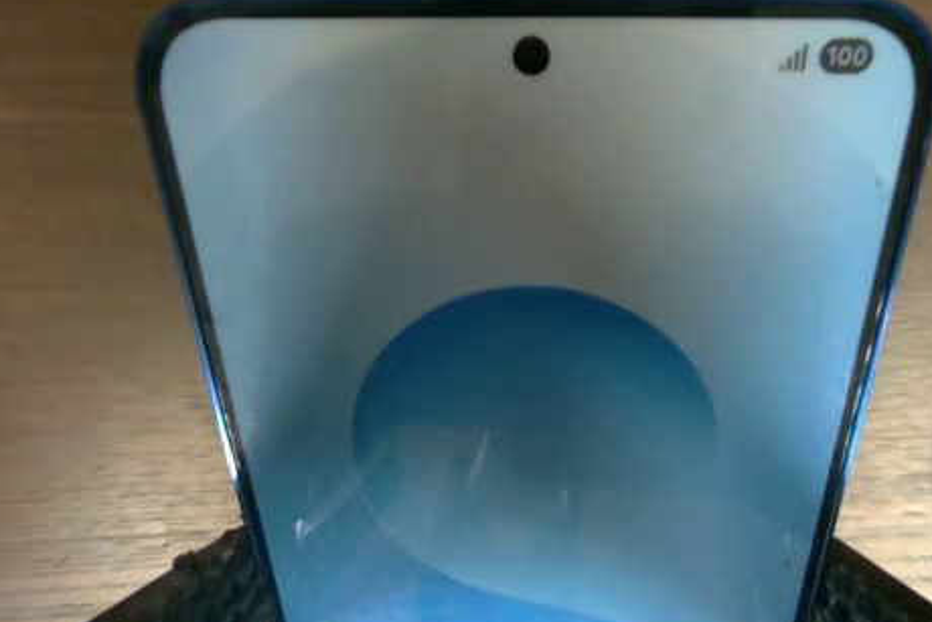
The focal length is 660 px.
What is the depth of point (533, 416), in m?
0.077
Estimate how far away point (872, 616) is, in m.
0.081
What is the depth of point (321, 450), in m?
0.079
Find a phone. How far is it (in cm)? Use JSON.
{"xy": [539, 203], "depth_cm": 6.6}
